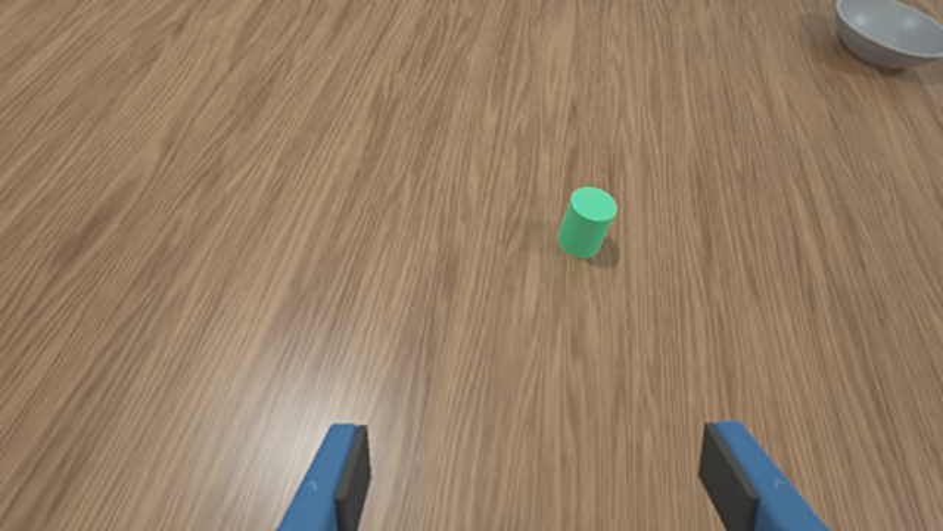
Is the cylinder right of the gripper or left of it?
right
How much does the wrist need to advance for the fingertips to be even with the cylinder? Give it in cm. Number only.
19.8
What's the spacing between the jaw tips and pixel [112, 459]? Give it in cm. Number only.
19.0
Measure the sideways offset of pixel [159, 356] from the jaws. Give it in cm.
left: 15.0
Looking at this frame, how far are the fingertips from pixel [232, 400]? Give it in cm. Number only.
17.4
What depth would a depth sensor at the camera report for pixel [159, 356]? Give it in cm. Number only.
26.6
